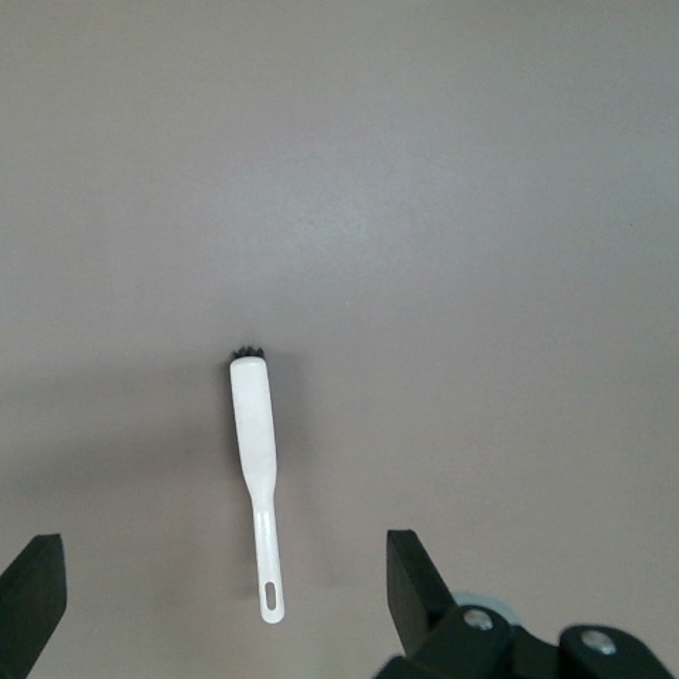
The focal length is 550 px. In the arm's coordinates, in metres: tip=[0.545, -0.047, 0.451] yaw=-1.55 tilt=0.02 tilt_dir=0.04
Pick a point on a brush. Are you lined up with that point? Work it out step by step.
Brush: pixel (251, 389)
Spot straight below the gripper: (248, 359)
Error right in the image ≈ 0.002 m
Error up in the image ≈ -0.031 m
Image right, in the arm's axes = (cos(yaw), sin(yaw)) = (cos(-1.55), sin(-1.55)) = (0.021, -1.000)
Image up, in the arm's axes = (-sin(yaw), cos(yaw)) = (1.000, 0.021)
Move = error right * image right + error up * image up = 0.002 * (0.021, -1.000) + (-0.031) * (1.000, 0.021) = (-0.031, -0.003) m
Goal = tip + move = (0.545, -0.047) + (-0.031, -0.003) = (0.514, -0.050) m
Distance to move = sqrt((-0.031)^2 + (-0.003)^2) = 0.031 m
Lined up (within 0.02 m)? 0.031 >= 0.02, so no
